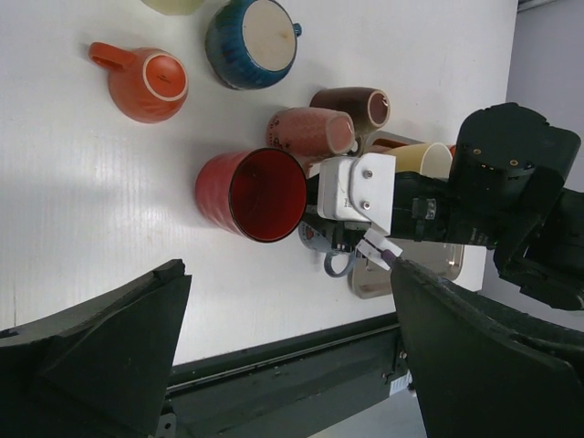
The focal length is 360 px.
[request] Which side of the gripper, left or right, faces away from the blue cup at (248, 41) in the camera image?
[reply] Right
[request] Would sliding the brown mug at (356, 105) a little rightward in the image bring it nearer to the red mug at (254, 194)?
[reply] No
[request] Is the gripper's right side, from the camera's view, the side facing the blue cup at (248, 41)?
[reply] No
[request] If you stood where the camera is, facing the same way, which way, left or right, would you turn your head to look straight at the orange mug at (146, 84)?
[reply] Left
[request] To move the orange mug at (146, 84) farther from the middle of the picture, which way would it have to go, right or left?
[reply] Left
[request] Scanning the photo from top to bottom, which of the orange mug at (146, 84) or the red mug at (254, 194) would you reach last?
[reply] The red mug
